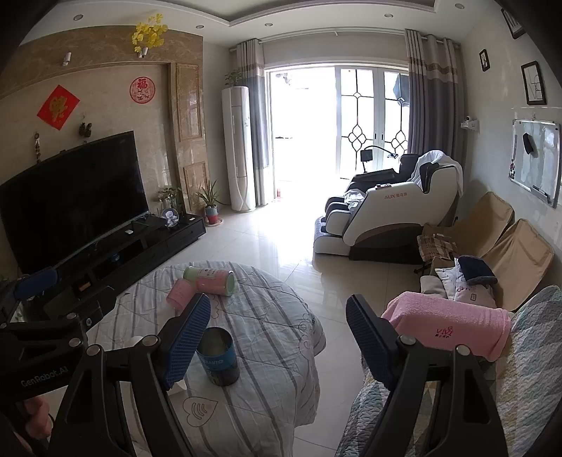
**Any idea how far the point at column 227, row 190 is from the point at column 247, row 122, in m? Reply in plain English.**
They're about 1.03 m apart.

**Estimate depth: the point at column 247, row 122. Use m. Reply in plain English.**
I'd say 2.46 m.

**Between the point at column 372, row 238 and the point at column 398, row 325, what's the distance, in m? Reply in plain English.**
They're about 1.15 m apart.

